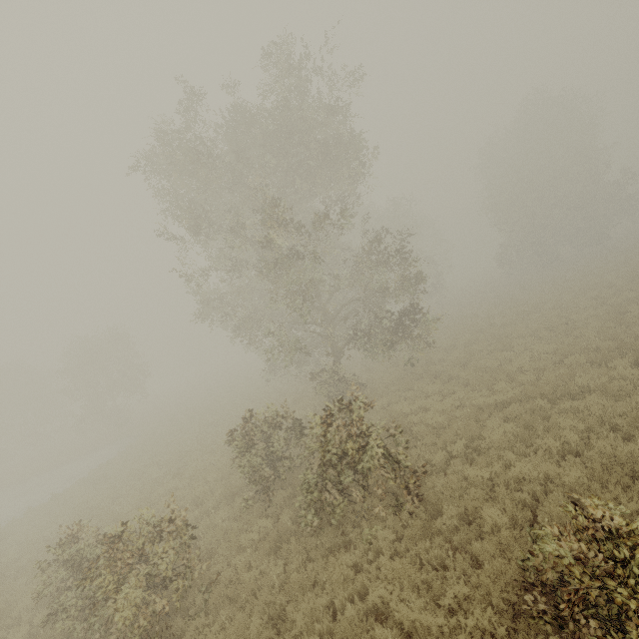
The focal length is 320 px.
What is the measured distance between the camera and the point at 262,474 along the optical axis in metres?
10.0

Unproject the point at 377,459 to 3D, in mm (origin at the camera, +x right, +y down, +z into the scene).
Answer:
(1424, 3420, 7789)

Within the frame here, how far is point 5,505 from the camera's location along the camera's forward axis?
24109mm

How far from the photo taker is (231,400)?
2903cm

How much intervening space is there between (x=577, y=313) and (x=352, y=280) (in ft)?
38.5

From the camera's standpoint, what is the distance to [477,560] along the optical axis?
6.16 meters

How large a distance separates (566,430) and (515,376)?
486 cm

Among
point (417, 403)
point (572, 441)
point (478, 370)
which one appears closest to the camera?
point (572, 441)

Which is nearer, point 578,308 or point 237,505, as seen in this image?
point 237,505

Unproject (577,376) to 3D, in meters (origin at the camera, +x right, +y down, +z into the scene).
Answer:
(8.29, 1.84, 10.26)

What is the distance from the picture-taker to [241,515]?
10312 millimetres

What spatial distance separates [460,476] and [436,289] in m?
31.2

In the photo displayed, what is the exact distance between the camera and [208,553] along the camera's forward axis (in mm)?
9219

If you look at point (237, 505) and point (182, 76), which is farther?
point (182, 76)

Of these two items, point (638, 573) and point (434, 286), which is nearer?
point (638, 573)

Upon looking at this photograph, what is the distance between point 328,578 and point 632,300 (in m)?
19.1

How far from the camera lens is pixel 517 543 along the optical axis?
19.0 ft

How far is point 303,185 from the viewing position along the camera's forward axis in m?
17.7

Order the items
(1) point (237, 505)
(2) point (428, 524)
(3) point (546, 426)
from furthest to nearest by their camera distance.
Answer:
(1) point (237, 505) > (3) point (546, 426) > (2) point (428, 524)

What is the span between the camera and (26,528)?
16.1 m
